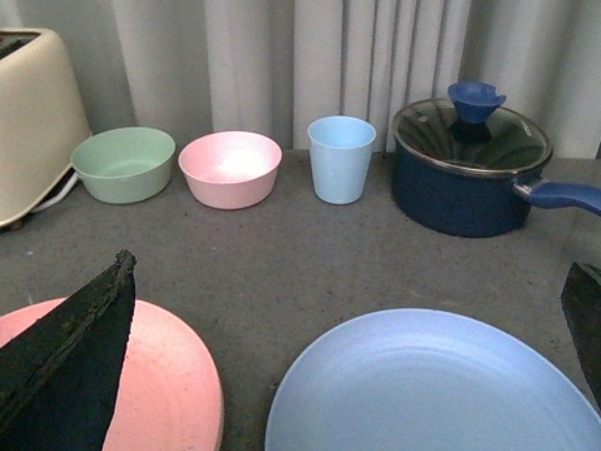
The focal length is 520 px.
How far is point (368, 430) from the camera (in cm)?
35.4
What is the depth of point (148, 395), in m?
0.367
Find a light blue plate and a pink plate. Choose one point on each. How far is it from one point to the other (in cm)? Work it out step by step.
Light blue plate: pixel (410, 387), depth ≈ 38.2 cm
Pink plate: pixel (167, 421), depth ≈ 34.9 cm
Offset in the image plane ≈ 17.2 cm
Depth offset = 38.2 - 34.9 = 3.3 cm
Total distance = √(offset in the image plane² + depth offset²) = √(17.2² + 3.3²) = 17.5 cm
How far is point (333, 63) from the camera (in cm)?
62.3
